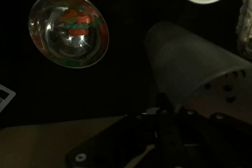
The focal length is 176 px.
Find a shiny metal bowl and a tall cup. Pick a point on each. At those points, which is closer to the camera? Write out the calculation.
Shiny metal bowl: at (51, 46), depth: about 29.1 cm
Tall cup: at (192, 58), depth: about 14.5 cm
Depths: 14.5 < 29.1
Closer: tall cup
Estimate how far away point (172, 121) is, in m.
0.111
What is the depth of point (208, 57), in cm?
13.9
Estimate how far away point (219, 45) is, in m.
0.378
